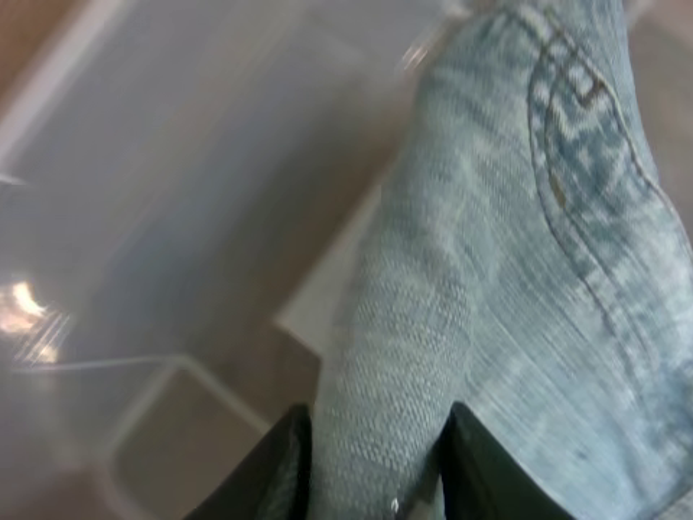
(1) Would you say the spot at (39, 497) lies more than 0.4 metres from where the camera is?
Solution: Nope
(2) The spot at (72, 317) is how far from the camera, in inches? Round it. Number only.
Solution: 10
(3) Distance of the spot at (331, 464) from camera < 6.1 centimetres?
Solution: Nope
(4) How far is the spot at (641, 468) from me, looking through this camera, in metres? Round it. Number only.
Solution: 0.18
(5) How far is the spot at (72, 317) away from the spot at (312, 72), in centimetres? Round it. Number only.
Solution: 17
